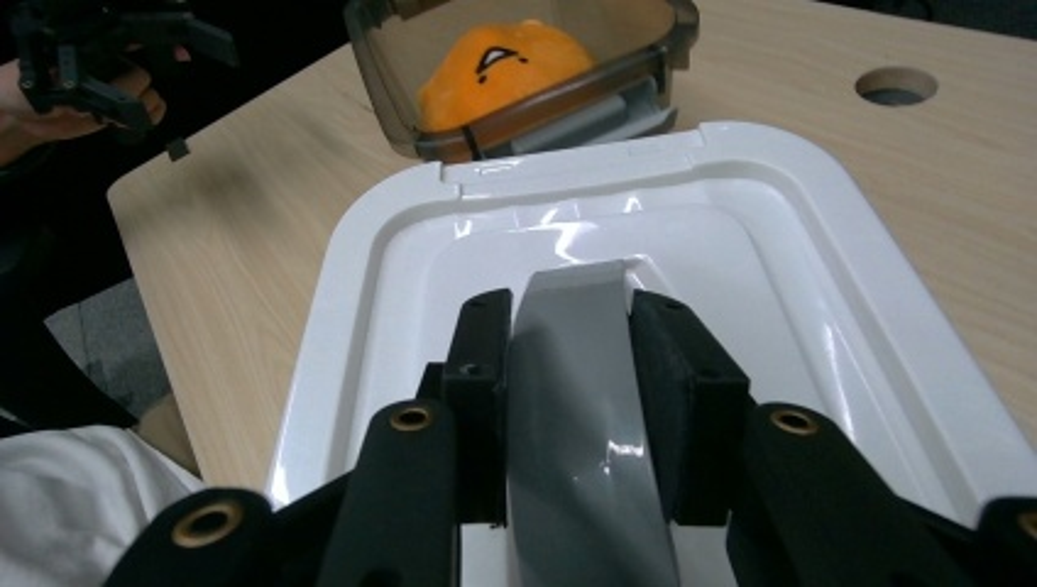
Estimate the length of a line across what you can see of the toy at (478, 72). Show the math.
Physical span ≈ 10.1 cm
Opposite edges: (420, 98), (563, 35)
Apparent span = sqrt((563 - 420)^2 + (98 - 35)^2) = 156 px
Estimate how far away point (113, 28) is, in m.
0.40
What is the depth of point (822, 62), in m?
0.41
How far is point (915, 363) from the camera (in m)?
0.10
